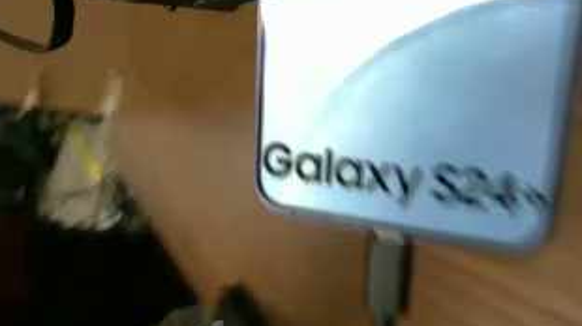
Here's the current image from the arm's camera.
From the camera, how far is the spot at pixel (562, 263)? Measure in m. Reply in plain English.
The spot at pixel (562, 263) sits about 0.345 m away.

in the picture how much farther away the spot at pixel (107, 21) is than the spot at pixel (201, 124)
Measure in m. Reply in plain English.
0.160 m, approximately.

Estimate the camera's range to the spot at pixel (17, 135). Measure in m. Reply in plain English.
Close to 3.505 m.

How far apart, point to point, are the spot at pixel (17, 135) and the spot at pixel (12, 14)? Measure in m. Reply in plain English.
It comes to 2.972 m.

